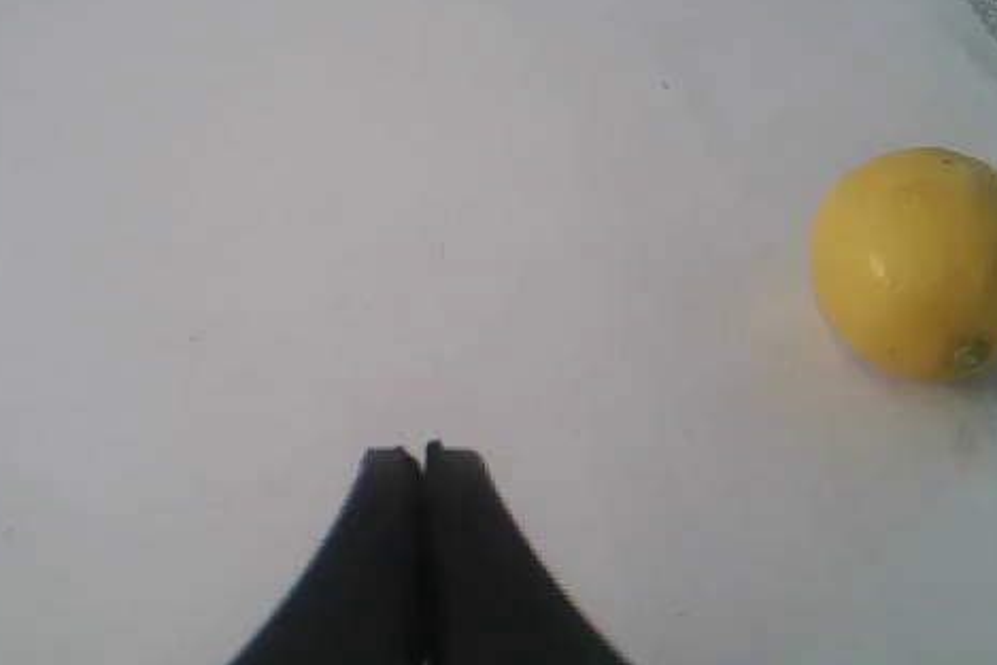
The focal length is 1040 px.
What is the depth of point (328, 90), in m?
0.419
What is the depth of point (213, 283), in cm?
33.8
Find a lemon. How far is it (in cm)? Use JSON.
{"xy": [927, 249], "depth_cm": 25.3}
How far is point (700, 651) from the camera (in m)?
0.231
